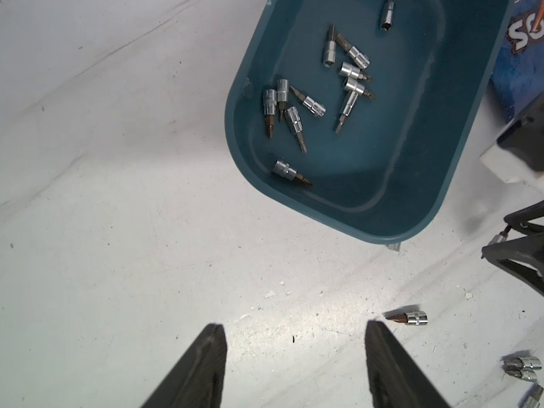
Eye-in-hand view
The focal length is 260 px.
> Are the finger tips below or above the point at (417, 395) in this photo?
above
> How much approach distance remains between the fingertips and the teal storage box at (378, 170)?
164 millimetres
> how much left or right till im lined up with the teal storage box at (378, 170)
90 millimetres right
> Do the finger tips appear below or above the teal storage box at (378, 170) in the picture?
below
